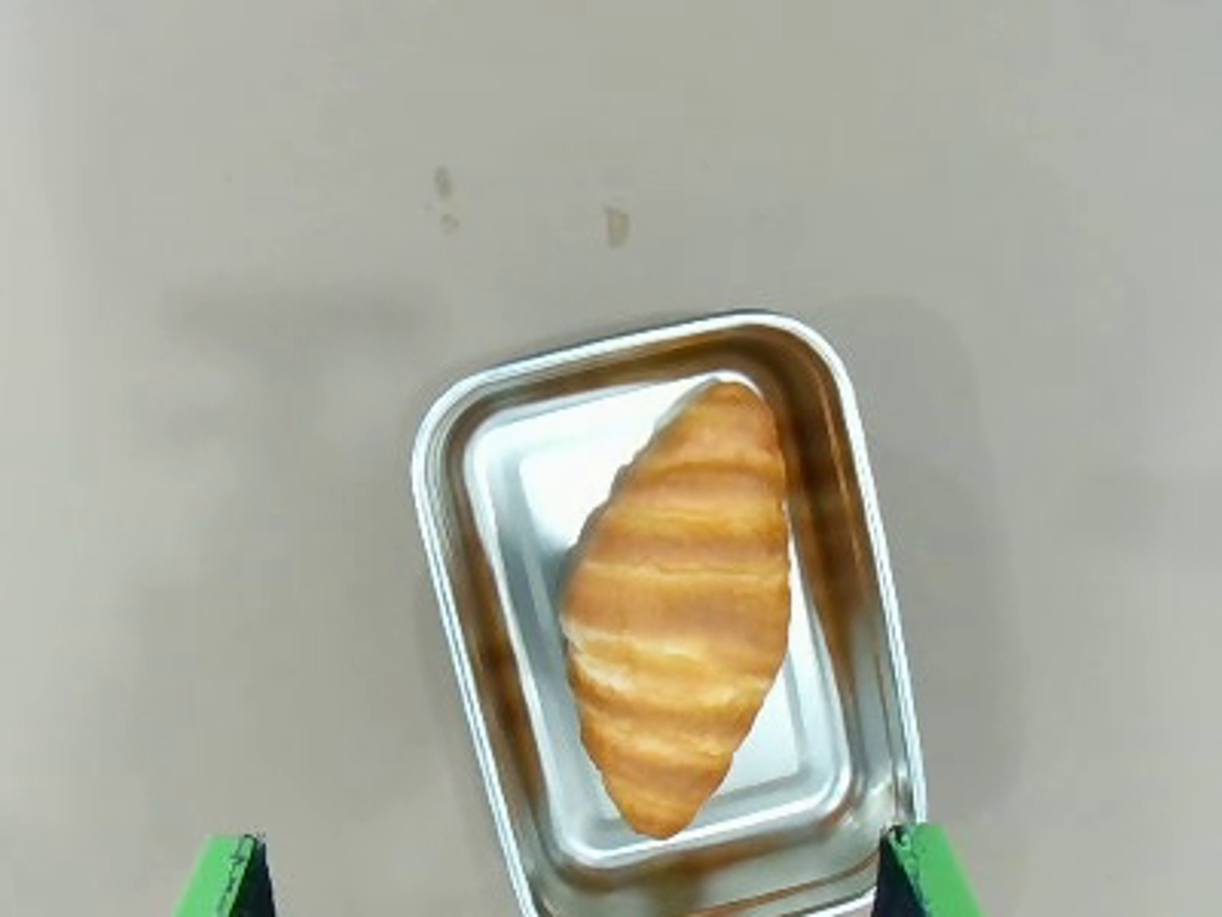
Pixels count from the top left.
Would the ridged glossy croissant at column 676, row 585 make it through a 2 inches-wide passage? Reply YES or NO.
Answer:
NO
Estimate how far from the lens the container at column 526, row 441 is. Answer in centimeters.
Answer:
35.6 centimeters from the camera.
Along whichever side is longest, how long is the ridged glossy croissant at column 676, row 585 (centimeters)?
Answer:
13.3 centimeters or so.
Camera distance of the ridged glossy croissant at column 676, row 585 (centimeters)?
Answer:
Somewhere near 32.0 centimeters.
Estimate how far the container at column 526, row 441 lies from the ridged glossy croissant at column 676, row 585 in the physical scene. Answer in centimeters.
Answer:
Somewhere around 7.2 centimeters.
